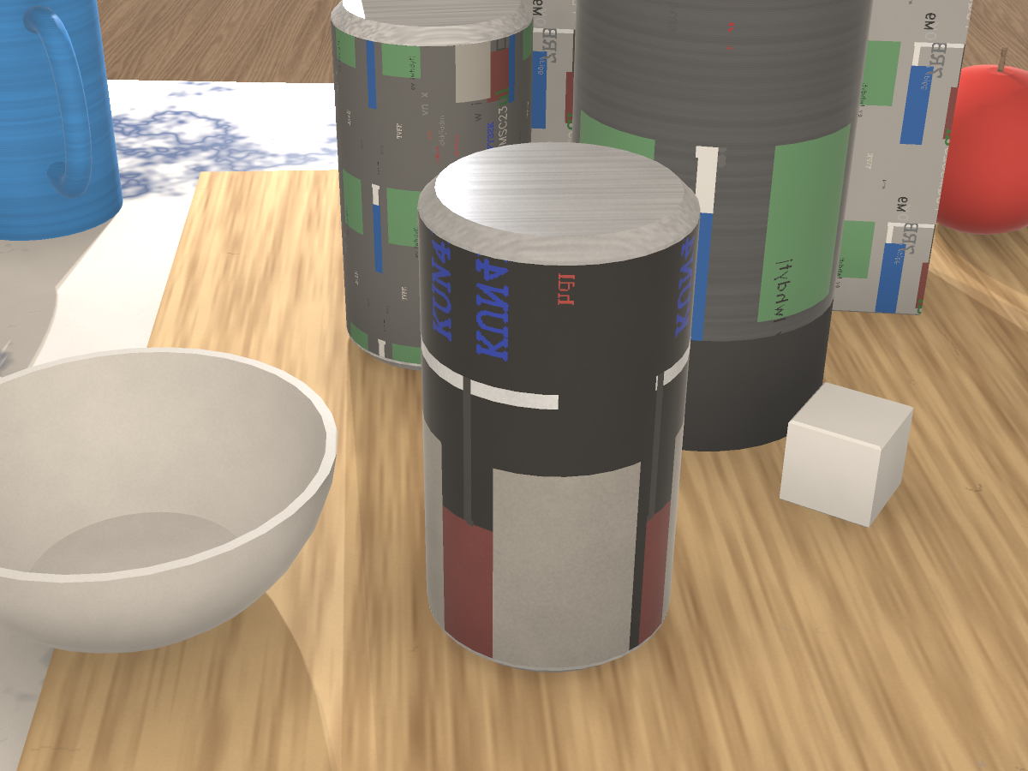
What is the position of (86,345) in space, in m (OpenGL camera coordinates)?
(-0.155, 0.014, -0.534)

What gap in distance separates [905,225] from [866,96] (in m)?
0.052

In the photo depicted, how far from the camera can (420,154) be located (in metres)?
0.471

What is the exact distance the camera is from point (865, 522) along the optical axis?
0.434 meters

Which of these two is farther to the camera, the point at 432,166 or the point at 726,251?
the point at 432,166

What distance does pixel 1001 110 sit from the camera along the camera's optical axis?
1.906 feet

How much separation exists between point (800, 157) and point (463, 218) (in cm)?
14.1

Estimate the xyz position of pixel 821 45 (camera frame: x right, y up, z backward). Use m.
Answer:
(0.086, 0.095, -0.413)

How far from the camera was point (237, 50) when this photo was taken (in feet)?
10.067

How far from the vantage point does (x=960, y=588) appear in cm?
41.1

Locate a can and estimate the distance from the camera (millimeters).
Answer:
[553,397], 333 millimeters

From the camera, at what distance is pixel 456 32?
455mm

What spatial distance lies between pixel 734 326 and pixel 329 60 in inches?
105.60

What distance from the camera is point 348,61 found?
0.469m

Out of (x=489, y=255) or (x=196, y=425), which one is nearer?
(x=489, y=255)

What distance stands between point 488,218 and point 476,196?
0.013m

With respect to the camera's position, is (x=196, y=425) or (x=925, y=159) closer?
(x=196, y=425)

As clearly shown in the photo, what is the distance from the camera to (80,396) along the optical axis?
429 millimetres

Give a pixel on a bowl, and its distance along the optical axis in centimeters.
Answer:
(152, 493), 43.2 centimeters
